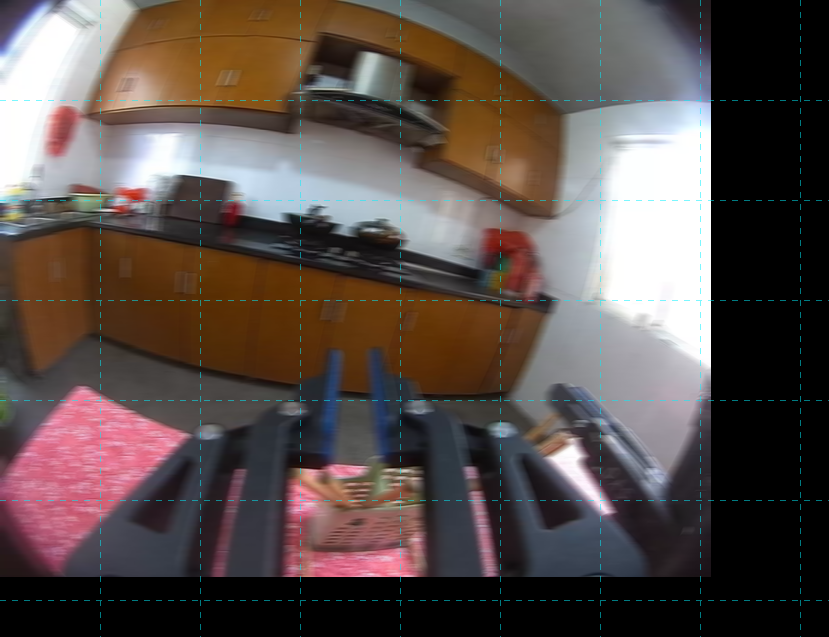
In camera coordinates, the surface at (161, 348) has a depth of 124 cm.
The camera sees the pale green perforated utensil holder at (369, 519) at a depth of 19 cm.
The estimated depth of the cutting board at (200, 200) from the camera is 152 cm.
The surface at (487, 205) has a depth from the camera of 195 cm.
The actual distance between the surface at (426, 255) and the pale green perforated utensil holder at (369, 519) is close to 192 cm.
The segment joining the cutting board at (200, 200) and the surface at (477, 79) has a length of 203 cm.
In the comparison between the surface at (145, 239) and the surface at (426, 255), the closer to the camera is the surface at (145, 239).
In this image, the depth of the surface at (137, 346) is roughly 121 cm.
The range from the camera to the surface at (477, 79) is 130 cm.
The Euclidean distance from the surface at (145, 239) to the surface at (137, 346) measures 64 cm.
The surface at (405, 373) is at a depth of 155 cm.
